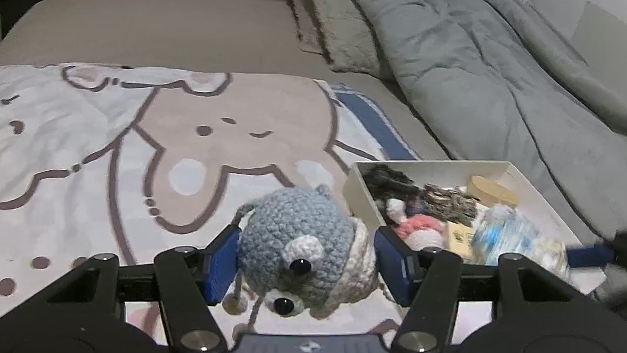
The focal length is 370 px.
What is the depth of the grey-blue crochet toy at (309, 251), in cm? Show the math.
Actual size ≈ 5.0 cm
Edges: (238, 248), (374, 254)
Apparent size = √((374 − 238)² + (254 − 248)²) = 136 px
Distance from the camera = focal length × actual size / apparent size = 370 × 5.0 / 136 = 13.6 cm
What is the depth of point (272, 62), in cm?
79.4
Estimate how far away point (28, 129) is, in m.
0.397
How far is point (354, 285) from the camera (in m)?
0.125
